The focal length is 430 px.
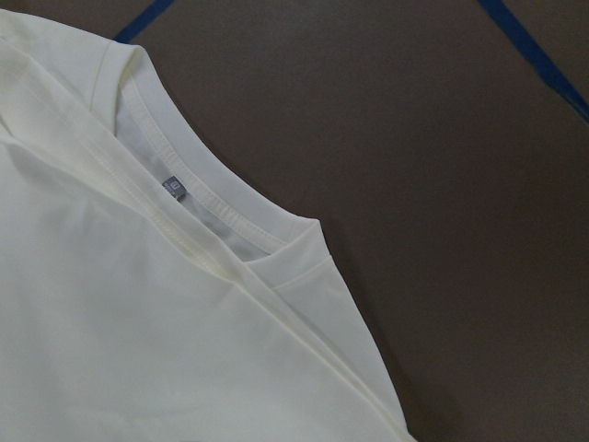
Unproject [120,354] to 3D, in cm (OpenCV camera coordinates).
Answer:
(-10.6, 8.2, 25.7)

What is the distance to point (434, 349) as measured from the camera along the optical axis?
9.62 inches

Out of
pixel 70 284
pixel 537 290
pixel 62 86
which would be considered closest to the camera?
pixel 537 290

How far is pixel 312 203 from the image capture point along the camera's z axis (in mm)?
261

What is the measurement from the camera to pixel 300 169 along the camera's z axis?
26.3 cm

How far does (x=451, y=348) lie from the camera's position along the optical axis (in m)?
0.242

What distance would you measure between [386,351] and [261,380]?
74 mm

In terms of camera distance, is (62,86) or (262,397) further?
(62,86)

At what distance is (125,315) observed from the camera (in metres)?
0.257

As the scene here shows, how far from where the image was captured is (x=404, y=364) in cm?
24.8

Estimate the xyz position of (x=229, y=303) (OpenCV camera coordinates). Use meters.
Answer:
(-0.037, 0.047, 0.240)

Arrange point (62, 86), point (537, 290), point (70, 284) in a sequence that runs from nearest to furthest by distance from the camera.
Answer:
1. point (537, 290)
2. point (70, 284)
3. point (62, 86)

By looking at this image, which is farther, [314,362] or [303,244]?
[303,244]

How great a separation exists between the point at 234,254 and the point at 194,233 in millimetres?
27

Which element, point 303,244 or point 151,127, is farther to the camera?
point 151,127

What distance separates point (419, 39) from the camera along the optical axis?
249mm

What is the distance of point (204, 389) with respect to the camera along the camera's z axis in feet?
0.800

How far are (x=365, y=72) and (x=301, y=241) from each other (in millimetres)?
109

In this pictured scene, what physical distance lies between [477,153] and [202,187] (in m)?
0.168

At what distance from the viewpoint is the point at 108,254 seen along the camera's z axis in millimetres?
259

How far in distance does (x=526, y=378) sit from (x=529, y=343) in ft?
0.063

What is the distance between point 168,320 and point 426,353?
15.1 cm

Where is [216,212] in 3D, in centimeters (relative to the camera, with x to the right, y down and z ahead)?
(-5.1, -0.5, 27.3)
